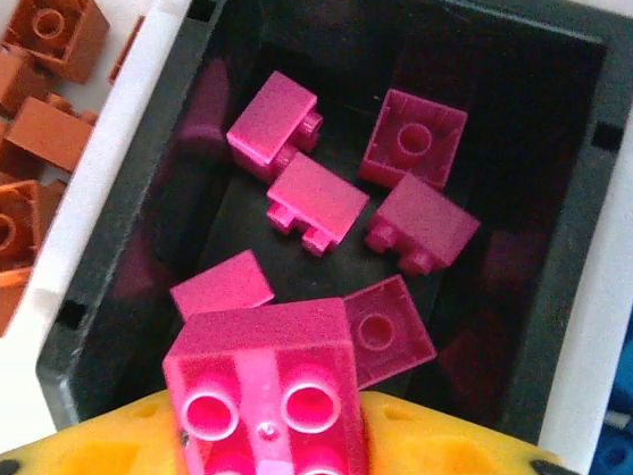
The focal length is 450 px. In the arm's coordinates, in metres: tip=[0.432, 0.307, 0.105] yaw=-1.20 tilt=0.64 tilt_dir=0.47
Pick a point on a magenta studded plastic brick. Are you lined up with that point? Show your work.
Magenta studded plastic brick: pixel (267, 406)
Where the gripper would land if lowered straight down: (272, 414)
Offset right in the image: about 0.000 m
Offset up in the image: about 0.004 m
Image right, in the arm's axes = (cos(yaw), sin(yaw)) = (cos(-1.20), sin(-1.20)) = (0.362, -0.932)
Image up, in the arm's axes = (-sin(yaw), cos(yaw)) = (0.932, 0.362)
Move = offset right * image right + offset up * image up = 0.000 * (0.362, -0.932) + 0.004 * (0.932, 0.362) = (0.004, 0.001) m
New position = tip + move = (0.432, 0.307) + (0.004, 0.001) = (0.436, 0.308) m
Length of the move = sqrt(0.004^2 + 0.001^2) = 0.004 m
Lined up (within 0.02 m)? 0.004 < 0.02, so yes
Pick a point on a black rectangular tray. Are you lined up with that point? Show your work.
Black rectangular tray: pixel (576, 196)
Where the gripper would land if lowered straight down: (272, 414)
Offset right in the image: about 0.075 m
Offset up in the image: about 0.050 m
Image right, in the arm's axes = (cos(yaw), sin(yaw)) = (cos(-1.20), sin(-1.20)) = (0.362, -0.932)
Image up, in the arm's axes = (-sin(yaw), cos(yaw)) = (0.932, 0.362)
Move = offset right * image right + offset up * image up = 0.075 * (0.362, -0.932) + 0.050 * (0.932, 0.362) = (0.074, -0.052) m
New position = tip + move = (0.432, 0.307) + (0.074, -0.052) = (0.506, 0.255) m
Length of the move = sqrt(0.074^2 + (-0.052)^2) = 0.090 m
Lined up (within 0.02 m)? 0.090 >= 0.02, so no
